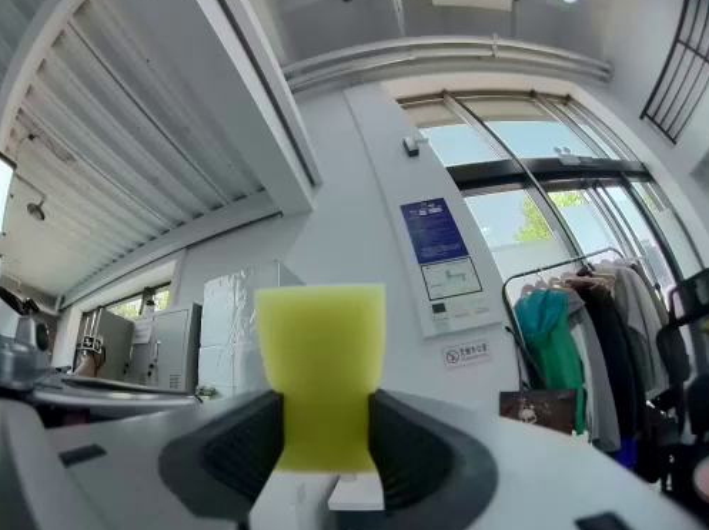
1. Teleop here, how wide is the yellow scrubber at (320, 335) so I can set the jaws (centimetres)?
5.5
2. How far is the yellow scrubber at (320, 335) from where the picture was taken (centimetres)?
10.0
